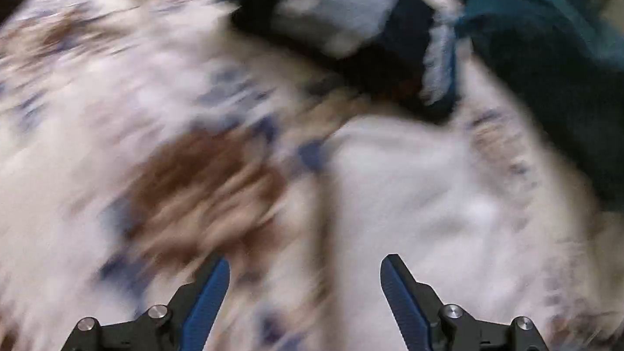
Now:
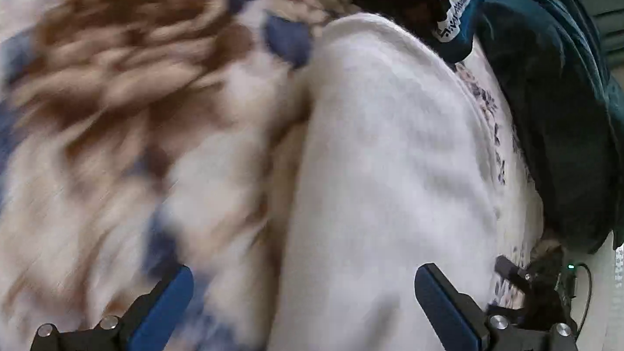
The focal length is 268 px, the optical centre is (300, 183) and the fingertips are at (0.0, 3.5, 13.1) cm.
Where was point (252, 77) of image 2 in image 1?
[303, 195]
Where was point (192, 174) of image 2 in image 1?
[278, 276]
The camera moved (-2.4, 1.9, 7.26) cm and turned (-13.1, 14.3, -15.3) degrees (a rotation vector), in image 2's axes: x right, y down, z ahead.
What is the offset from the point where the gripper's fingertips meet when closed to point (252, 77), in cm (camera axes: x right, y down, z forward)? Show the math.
Match in image 1: (303, 195)
Lens distortion: too large to triangulate
Estimated depth ≈ 16.5 cm
Right of the camera ≈ -3.2 cm
Down from the camera ≈ -7.0 cm
From the fingertips = (right, down, depth) - fingertips = (-3.2, -7.0, 16.5) - (0.0, 3.5, 13.1) = (-3.2, -10.5, 3.4) cm
Between the fingers? no
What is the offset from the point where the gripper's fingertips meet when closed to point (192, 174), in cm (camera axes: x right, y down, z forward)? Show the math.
Match in image 1: (278, 276)
Lens distortion: too large to triangulate
Estimated depth ≈ 14.1 cm
Right of the camera ≈ -6.1 cm
Down from the camera ≈ -0.5 cm
From the fingertips = (right, down, depth) - fingertips = (-6.1, -0.5, 14.1) - (0.0, 3.5, 13.1) = (-6.1, -4.0, 1.0) cm
Between the fingers? no
